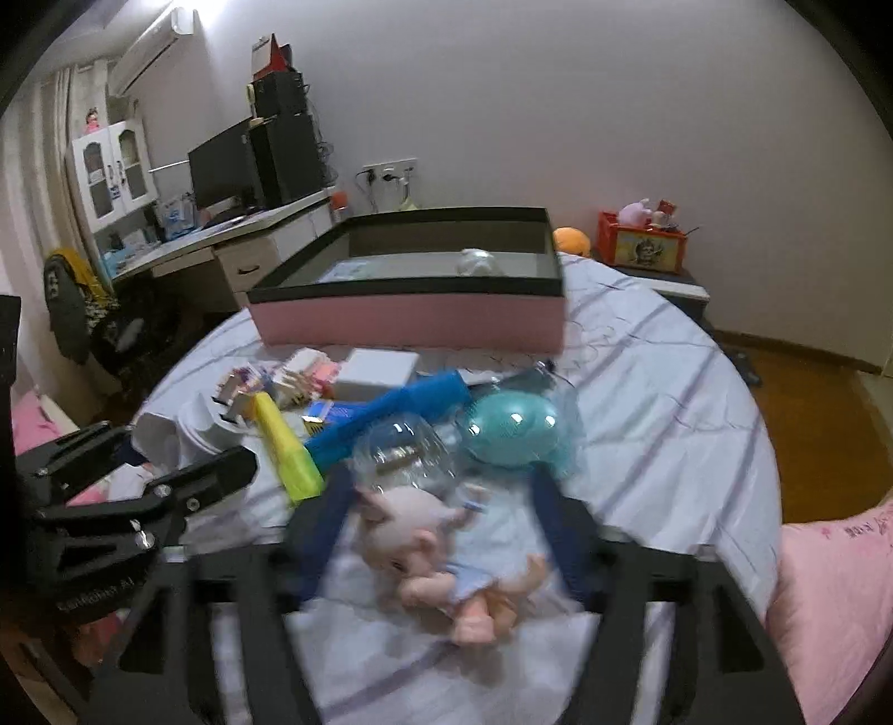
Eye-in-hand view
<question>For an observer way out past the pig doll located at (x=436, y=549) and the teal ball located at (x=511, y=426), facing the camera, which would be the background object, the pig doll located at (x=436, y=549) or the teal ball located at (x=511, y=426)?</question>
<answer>the pig doll</answer>
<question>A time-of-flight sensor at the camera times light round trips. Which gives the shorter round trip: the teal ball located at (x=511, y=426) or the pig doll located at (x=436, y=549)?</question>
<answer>the pig doll</answer>
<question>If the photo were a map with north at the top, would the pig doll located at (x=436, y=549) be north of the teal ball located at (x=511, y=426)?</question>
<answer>no</answer>
